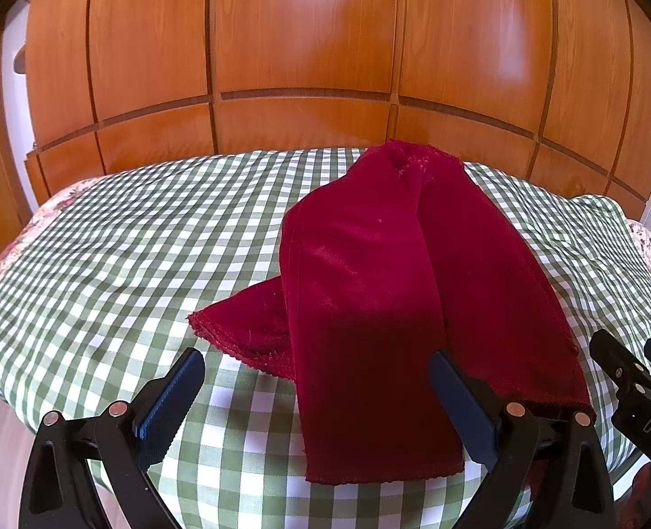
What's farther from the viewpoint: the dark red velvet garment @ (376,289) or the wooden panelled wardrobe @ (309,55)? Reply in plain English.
Of the dark red velvet garment @ (376,289) and the wooden panelled wardrobe @ (309,55), the one with the larger depth is the wooden panelled wardrobe.
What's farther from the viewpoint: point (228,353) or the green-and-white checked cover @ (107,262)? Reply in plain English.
Of point (228,353) and the green-and-white checked cover @ (107,262), the one with the larger depth is the green-and-white checked cover @ (107,262).
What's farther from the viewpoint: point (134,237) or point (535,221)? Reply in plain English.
Of point (134,237) and point (535,221), the one with the larger depth is point (535,221).
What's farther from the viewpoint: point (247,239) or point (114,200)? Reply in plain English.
Of point (247,239) and point (114,200), the one with the larger depth is point (114,200).
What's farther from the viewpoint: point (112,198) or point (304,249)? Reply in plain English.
Of point (112,198) and point (304,249), the one with the larger depth is point (112,198).
